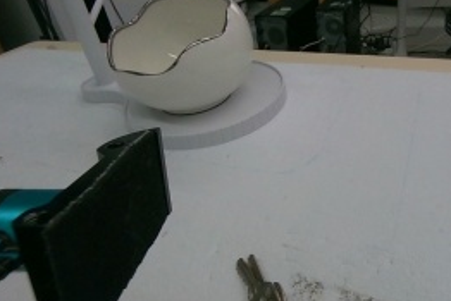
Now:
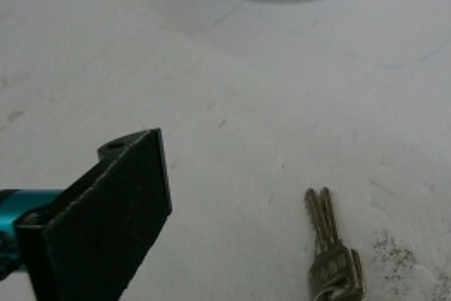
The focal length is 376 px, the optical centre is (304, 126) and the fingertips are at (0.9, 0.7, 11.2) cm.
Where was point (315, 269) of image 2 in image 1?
out of view
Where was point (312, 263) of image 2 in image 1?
out of view
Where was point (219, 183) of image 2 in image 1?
[167, 274]
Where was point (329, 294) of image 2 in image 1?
out of view
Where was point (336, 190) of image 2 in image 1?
[259, 256]
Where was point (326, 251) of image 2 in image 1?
[256, 293]
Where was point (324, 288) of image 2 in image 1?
out of view
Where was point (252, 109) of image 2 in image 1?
[187, 219]
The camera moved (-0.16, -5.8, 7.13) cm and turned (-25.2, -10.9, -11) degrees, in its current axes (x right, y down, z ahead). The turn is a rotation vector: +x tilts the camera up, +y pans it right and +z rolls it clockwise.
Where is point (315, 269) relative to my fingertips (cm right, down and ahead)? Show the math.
In image 1: out of view, so can't triangulate
Depth ≈ 15.1 cm
Right of the camera = (x - centre x) · depth / focal length = (315 - 304) · 15.1 / 376 = 0.4 cm
Down from the camera = (y - centre y) · depth / focal length = (269 - 126) · 15.1 / 376 = 5.7 cm
Offset = (right, down, depth) - fingertips = (0.4, 5.7, 15.1) - (0.9, 0.7, 11.2) = (-0.5, 5.0, 3.9) cm
Between the fingers? no
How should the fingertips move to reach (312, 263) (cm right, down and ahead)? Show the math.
In image 1: out of view, so can't triangulate
Depth ≈ 15.8 cm
Right of the camera = (x - centre x) · depth / focal length = (312 - 304) · 15.8 / 376 = 0.3 cm
Down from the camera = (y - centre y) · depth / focal length = (263 - 126) · 15.8 / 376 = 5.8 cm
Offset = (right, down, depth) - fingertips = (0.3, 5.8, 15.8) - (0.9, 0.7, 11.2) = (-0.6, 5.1, 4.6) cm
Between the fingers? no
